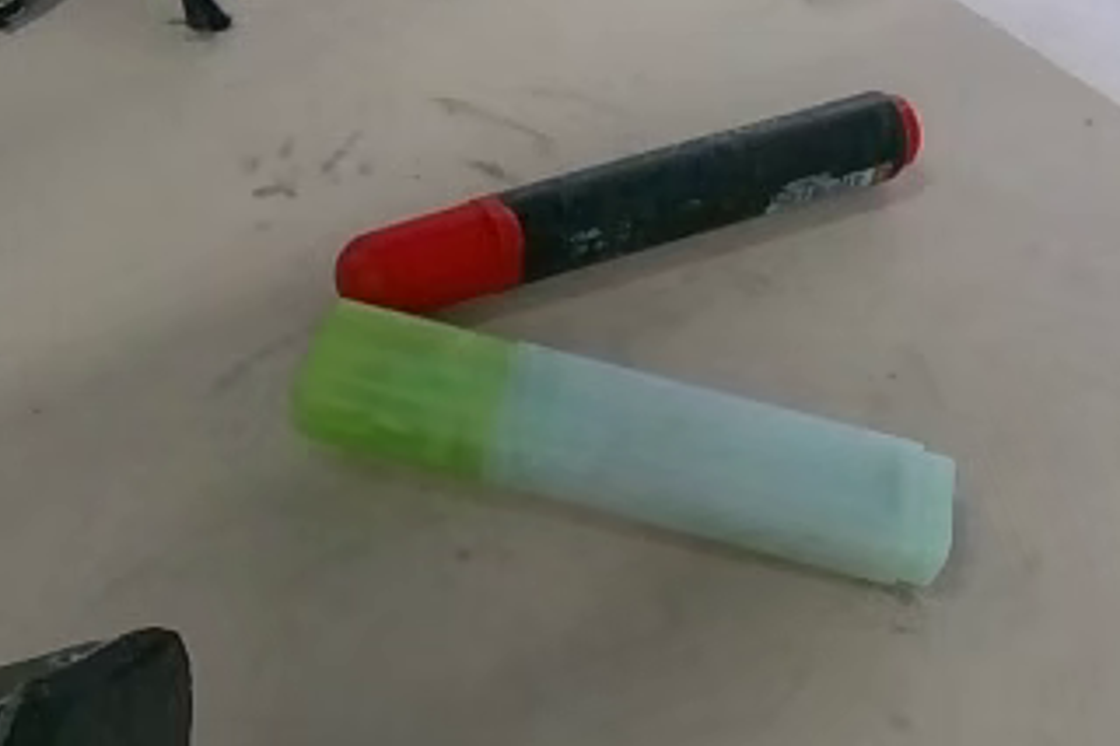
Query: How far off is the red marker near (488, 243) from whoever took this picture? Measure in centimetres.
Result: 21.9 centimetres
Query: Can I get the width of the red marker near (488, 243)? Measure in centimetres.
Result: 1.5 centimetres
